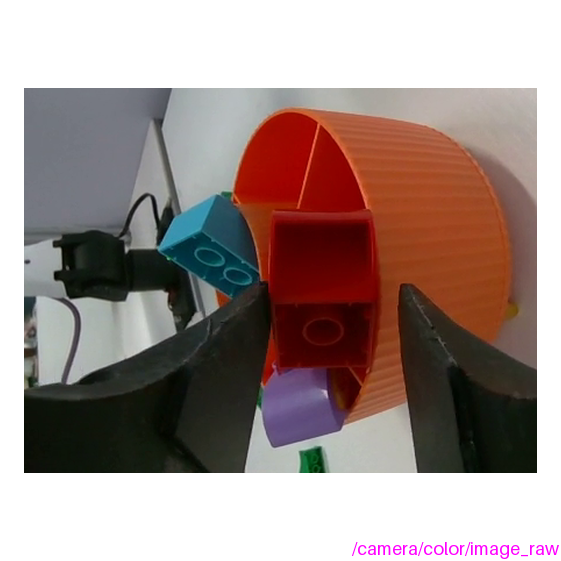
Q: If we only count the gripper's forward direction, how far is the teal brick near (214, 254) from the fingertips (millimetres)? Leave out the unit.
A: 37
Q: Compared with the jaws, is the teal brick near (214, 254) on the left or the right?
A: left
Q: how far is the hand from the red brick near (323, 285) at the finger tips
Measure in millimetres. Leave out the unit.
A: 7
